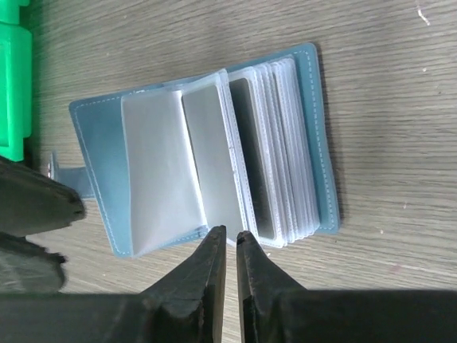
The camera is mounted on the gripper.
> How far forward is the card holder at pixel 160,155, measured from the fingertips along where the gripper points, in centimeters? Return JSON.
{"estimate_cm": 6.9}
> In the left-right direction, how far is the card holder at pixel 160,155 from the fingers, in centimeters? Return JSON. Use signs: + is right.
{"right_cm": -4.3}
